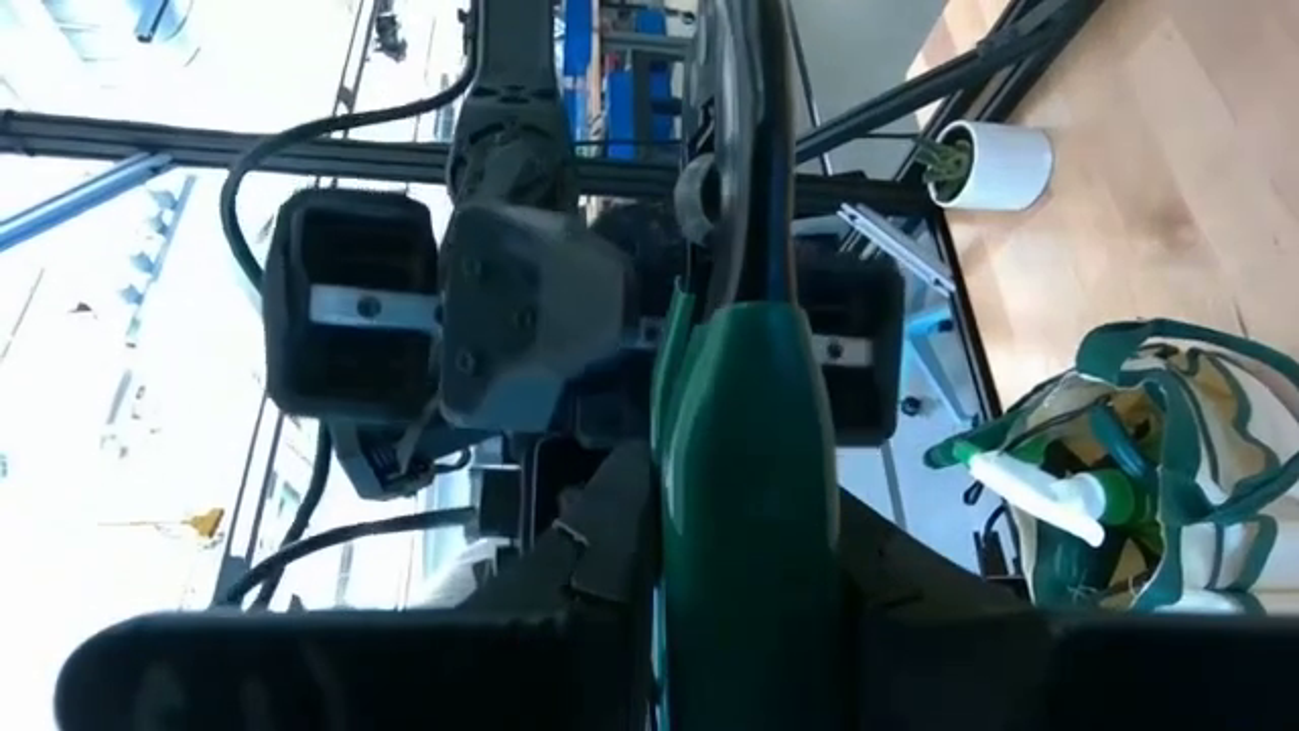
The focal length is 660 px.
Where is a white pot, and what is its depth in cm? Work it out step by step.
Pixel: (1007, 179)
Edges: (987, 209), (994, 124)
Apparent size = sqrt((994 - 987)^2 + (209 - 124)^2) = 85 px
Physical size ≈ 7.1 cm
Depth = focal length * physical size / apparent size = 660 * 7.1 / 85 = 55.1 cm
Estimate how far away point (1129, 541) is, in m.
0.368
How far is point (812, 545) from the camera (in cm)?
6.9
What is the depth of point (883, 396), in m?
0.208
